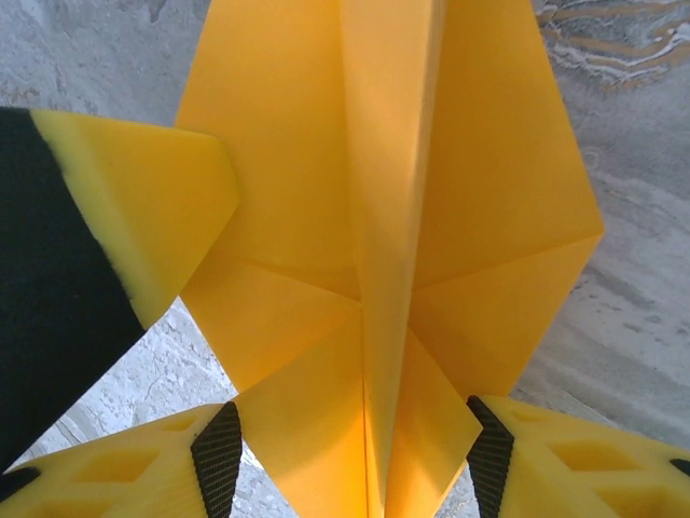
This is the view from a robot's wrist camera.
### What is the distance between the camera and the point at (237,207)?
0.096 meters

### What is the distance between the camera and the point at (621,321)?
0.089 meters

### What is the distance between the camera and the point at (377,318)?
0.088 meters

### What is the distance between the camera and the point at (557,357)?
0.096 meters

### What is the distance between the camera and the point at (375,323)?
0.089 meters

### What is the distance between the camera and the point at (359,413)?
0.099 meters

